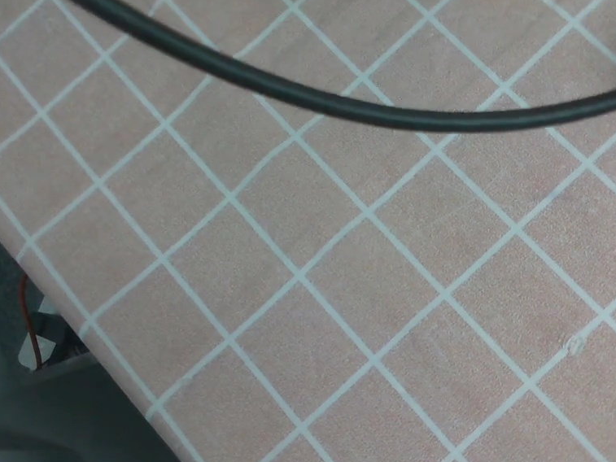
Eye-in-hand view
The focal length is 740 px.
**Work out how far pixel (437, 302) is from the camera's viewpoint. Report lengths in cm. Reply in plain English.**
29.6 centimeters or so.

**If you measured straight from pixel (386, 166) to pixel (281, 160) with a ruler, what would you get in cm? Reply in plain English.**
It comes to 4.6 centimeters.

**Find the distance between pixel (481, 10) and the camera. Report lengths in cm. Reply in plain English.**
The camera is 32.0 centimeters from pixel (481, 10).

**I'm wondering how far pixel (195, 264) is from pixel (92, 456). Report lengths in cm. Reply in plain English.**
Around 30.4 centimeters.

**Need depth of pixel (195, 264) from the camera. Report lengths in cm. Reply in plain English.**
32.8 centimeters, roughly.

